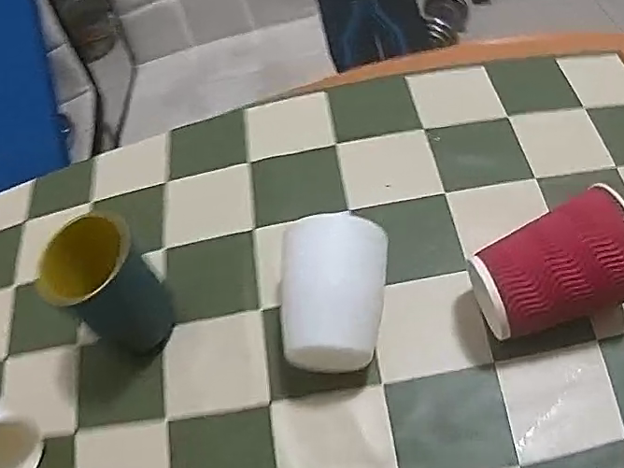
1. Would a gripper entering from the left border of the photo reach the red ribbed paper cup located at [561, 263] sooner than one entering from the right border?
no
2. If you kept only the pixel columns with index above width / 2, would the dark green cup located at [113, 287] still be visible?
no
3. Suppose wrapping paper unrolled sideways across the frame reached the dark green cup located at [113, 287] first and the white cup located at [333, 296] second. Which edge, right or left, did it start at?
left
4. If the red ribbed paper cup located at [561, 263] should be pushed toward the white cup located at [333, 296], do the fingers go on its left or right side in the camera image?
right
